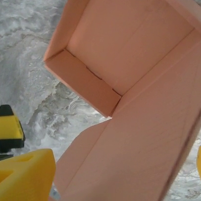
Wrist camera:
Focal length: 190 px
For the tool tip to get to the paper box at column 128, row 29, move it 0.4 cm right, 3.7 cm up and 14.1 cm forward.
